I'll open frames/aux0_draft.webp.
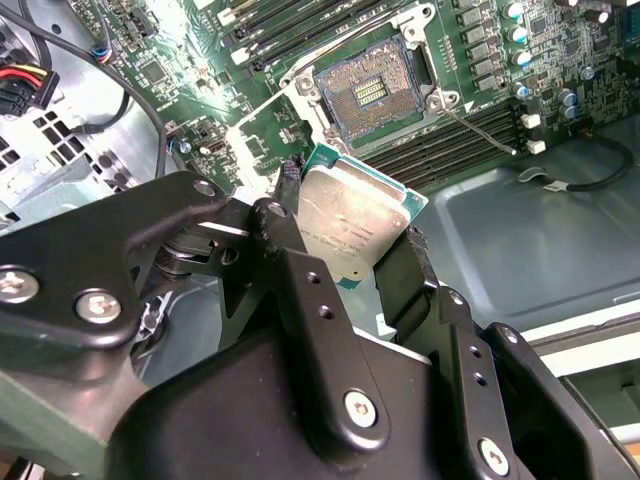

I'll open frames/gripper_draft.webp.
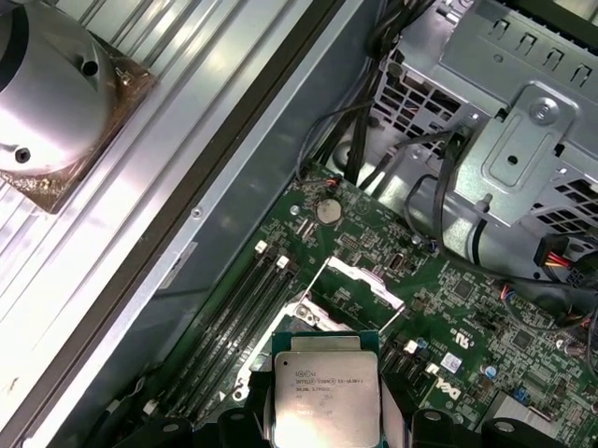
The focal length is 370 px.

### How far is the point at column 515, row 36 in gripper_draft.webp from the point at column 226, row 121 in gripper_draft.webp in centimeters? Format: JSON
{"value_cm": 19.5}

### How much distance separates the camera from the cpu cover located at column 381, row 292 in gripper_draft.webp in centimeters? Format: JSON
{"value_cm": 25.5}

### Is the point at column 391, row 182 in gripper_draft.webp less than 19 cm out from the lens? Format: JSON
{"value": false}

